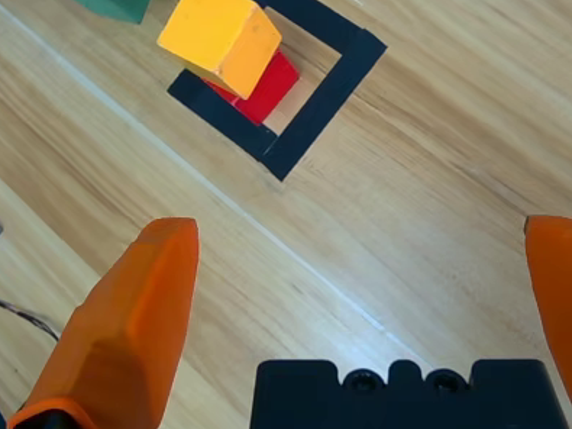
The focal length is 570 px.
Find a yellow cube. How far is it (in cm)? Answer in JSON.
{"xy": [219, 29], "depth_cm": 27.3}
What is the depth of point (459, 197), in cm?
31.6
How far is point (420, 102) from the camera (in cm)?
32.9
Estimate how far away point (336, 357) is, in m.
0.318
